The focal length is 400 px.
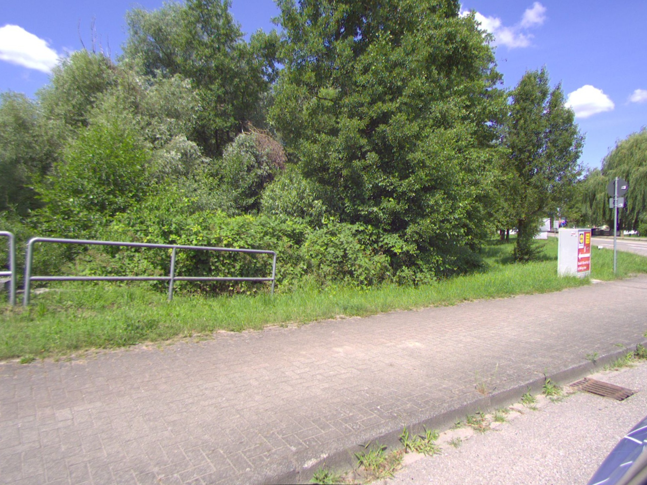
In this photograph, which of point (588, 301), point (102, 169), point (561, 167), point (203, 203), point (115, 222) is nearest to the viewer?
point (588, 301)

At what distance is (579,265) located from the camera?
460 inches

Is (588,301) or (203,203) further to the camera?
(203,203)

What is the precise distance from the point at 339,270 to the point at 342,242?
812 millimetres

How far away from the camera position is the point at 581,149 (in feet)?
66.0

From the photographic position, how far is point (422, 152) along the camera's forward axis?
11120 mm

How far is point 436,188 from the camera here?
38.8ft

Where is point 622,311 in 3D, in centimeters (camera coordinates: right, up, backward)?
(534, -119, -729)

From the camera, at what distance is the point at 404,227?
12.4 metres

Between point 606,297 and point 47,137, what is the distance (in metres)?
25.5

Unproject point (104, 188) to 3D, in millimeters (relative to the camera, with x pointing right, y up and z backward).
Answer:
(-6777, 1616, -12284)

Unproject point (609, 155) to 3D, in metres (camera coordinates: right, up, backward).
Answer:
(46.46, 13.56, -66.05)

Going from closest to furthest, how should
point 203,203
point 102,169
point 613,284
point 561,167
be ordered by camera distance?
point 613,284 → point 102,169 → point 203,203 → point 561,167

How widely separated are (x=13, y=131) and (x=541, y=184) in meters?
29.0

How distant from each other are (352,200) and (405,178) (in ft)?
5.59

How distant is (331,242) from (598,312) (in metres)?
5.48

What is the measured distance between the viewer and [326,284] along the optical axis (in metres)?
9.17

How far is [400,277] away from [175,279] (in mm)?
6348

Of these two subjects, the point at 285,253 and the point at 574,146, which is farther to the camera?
the point at 574,146

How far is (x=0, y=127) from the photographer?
22.4m

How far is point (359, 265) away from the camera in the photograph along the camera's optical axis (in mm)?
9116

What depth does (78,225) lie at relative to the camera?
1214 cm

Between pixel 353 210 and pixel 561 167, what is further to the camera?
pixel 561 167
